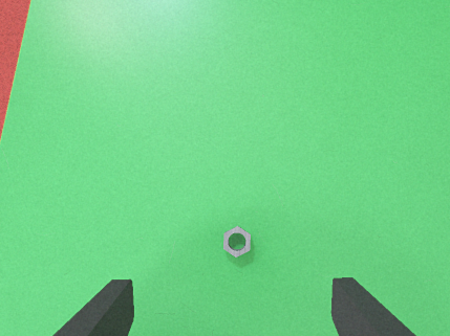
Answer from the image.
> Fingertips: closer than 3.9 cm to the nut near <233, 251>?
no
